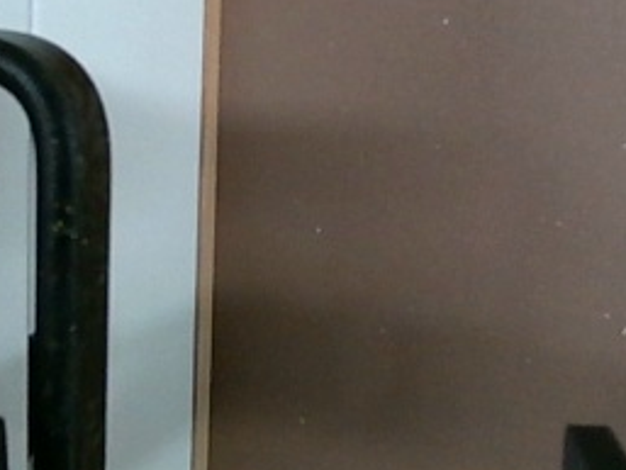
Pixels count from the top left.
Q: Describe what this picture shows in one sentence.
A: A dark curved bar stands in front of a pale white surface on the left, next to a large brown panel with a lighter tan edge and small pale specks, with a small dark object in the bottom right corner.
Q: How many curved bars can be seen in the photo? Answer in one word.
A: One
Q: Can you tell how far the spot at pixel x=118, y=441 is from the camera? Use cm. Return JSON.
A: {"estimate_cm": 26.4}
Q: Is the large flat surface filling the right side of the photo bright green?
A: No, it's brown.
